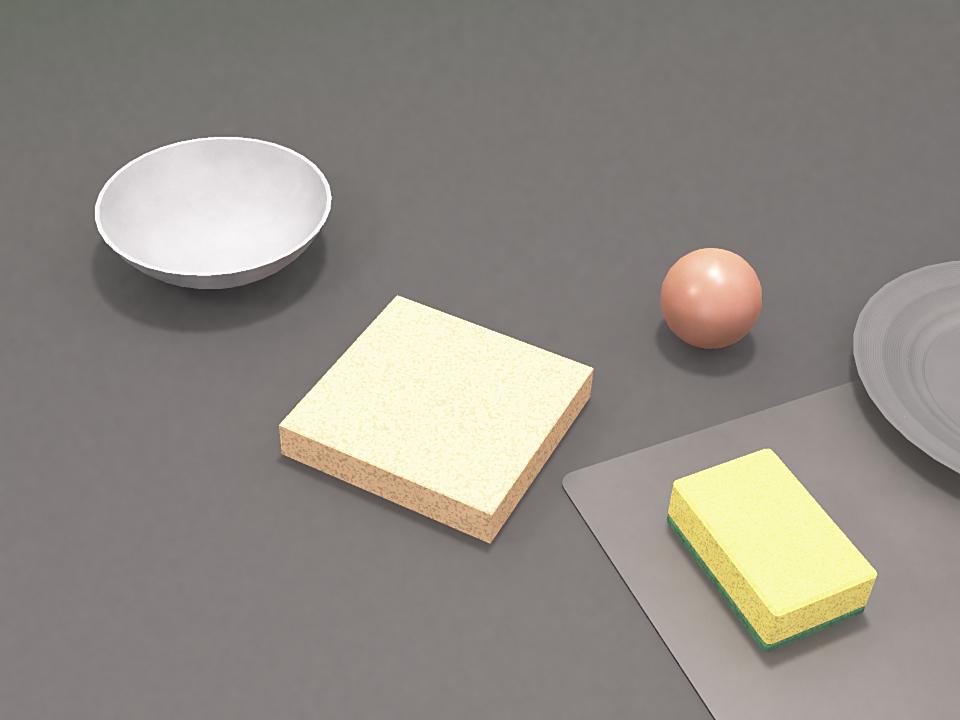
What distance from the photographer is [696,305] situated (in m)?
0.863

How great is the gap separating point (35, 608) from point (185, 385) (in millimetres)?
185

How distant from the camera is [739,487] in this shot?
2.508ft

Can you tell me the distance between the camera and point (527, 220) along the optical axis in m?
1.006

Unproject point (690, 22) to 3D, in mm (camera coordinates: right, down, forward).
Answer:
(194, -310, 1235)

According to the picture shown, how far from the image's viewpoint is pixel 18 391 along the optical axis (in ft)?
2.810

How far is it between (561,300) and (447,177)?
0.547 feet

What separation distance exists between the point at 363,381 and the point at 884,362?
13.39 inches

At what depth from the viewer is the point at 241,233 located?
977mm

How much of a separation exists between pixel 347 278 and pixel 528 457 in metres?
0.231

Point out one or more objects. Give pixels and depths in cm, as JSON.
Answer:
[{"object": "box", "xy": [438, 416], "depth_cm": 81.4}, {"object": "ball", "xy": [711, 298], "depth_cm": 86.0}]

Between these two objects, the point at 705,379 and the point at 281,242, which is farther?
the point at 281,242

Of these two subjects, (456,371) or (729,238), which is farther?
(729,238)

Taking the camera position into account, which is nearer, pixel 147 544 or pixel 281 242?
pixel 147 544

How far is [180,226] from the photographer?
98.0cm

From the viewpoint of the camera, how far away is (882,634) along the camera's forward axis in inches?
28.94

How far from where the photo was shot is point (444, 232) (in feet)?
3.254

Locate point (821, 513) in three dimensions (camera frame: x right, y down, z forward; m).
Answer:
(0.191, 0.086, 0.752)
